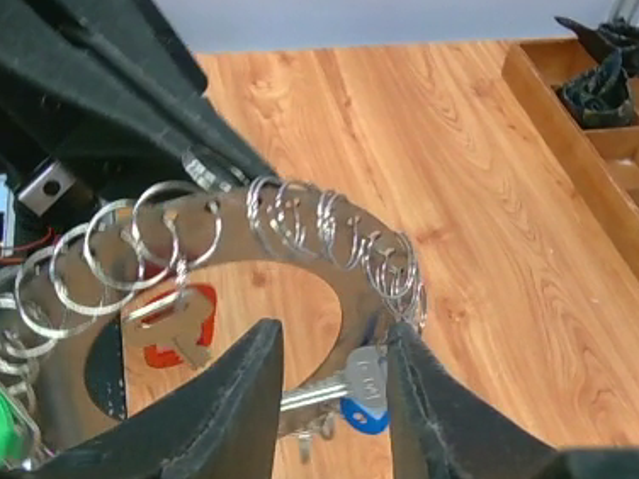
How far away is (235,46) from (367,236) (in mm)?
737

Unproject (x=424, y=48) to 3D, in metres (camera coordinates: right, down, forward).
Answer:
(0.135, -0.245, 0.843)

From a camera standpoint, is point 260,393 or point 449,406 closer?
point 449,406

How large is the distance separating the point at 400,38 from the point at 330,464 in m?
0.631

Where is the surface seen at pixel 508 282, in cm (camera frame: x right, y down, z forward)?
(17.3, 4.0, 59.4)

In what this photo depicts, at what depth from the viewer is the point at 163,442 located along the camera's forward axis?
0.081 meters

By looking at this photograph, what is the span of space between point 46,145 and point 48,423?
91 millimetres

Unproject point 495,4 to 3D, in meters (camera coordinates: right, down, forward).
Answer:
(0.244, -0.326, 0.904)

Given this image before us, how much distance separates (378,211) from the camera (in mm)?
641

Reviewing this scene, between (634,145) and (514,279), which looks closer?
(514,279)

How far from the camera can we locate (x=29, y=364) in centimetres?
16.5

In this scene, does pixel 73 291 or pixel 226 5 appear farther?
pixel 226 5

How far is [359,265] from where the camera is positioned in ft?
0.600

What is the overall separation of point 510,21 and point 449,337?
57.0 cm

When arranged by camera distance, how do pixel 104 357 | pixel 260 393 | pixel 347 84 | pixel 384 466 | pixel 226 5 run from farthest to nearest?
pixel 226 5
pixel 347 84
pixel 104 357
pixel 384 466
pixel 260 393

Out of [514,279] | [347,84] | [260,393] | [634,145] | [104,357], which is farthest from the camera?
[347,84]

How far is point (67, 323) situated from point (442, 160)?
576mm

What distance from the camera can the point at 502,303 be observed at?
0.578m

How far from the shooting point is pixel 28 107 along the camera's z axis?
0.207m

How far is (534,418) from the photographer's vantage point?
1.651ft

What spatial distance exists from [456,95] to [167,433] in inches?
29.37

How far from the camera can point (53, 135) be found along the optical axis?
21.4cm

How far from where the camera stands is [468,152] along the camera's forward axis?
0.712 metres
